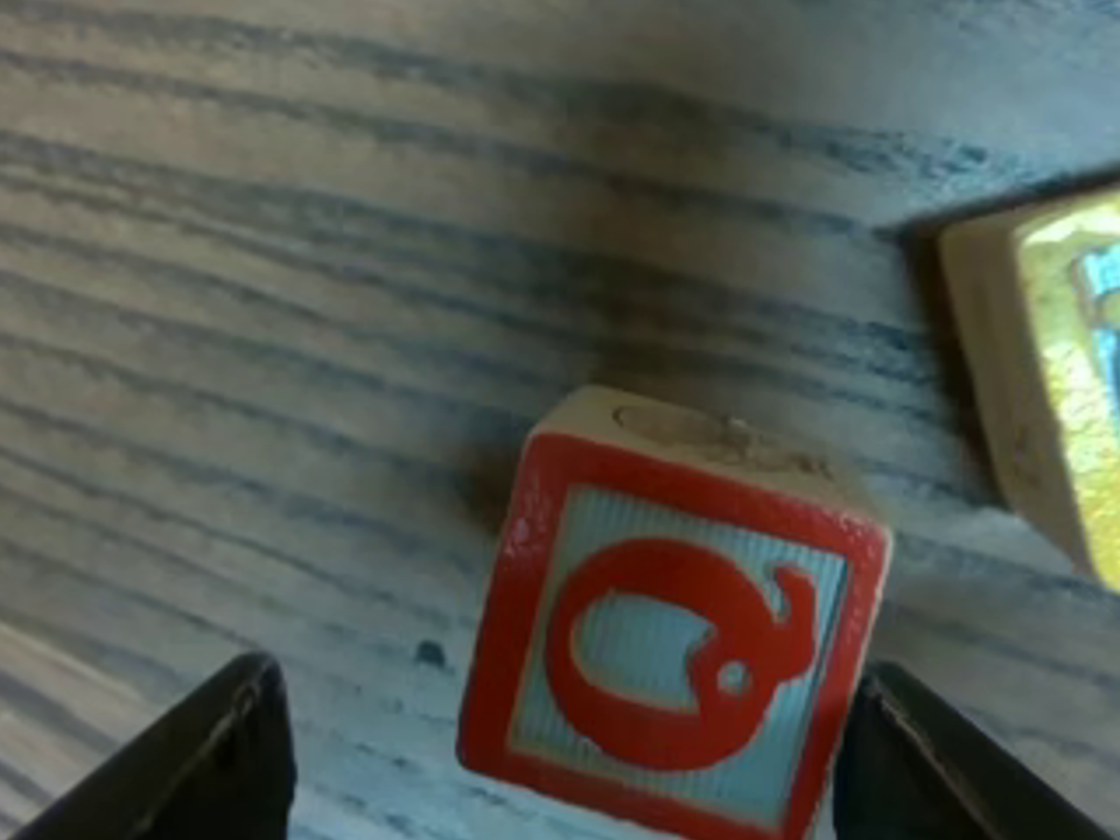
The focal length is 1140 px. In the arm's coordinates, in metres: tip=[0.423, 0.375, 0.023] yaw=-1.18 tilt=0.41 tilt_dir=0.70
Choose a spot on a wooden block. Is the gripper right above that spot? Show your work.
Wooden block: at (687, 575)
Going straight down, the gripper lands at: (554, 720)
Error right in the picture ≈ 0.011 m
Error up in the picture ≈ 0.015 m
Picture right, in the arm's axes = (cos(yaw), sin(yaw)) = (cos(-1.18), sin(-1.18)) = (0.381, -0.925)
Picture up, in the arm's axes = (-sin(yaw), cos(yaw)) = (0.925, 0.381)
Move = error right × picture right + error up × picture up = 0.011 × (0.381, -0.925) + 0.015 × (0.925, 0.381) = (0.018, -0.004) m
Target = tip + move = (0.423, 0.375) + (0.018, -0.004) = (0.441, 0.371) m
Distance to move = √(0.018² + (-0.004)²) = 0.018 m
Lined up (within 0.02 m)? 0.018 < 0.02, so yes
